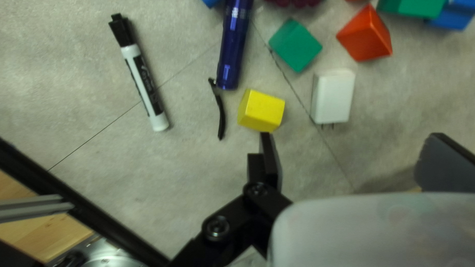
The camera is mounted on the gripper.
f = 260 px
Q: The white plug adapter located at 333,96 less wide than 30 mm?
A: No.
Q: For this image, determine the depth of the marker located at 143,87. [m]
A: The camera is 0.27 m from the marker located at 143,87.
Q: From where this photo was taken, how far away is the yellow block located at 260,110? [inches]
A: I'd estimate 11 in.
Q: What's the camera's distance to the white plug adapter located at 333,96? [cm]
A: The white plug adapter located at 333,96 sits about 28 cm away.
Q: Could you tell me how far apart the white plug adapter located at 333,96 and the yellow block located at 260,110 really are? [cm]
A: Close to 8 cm.
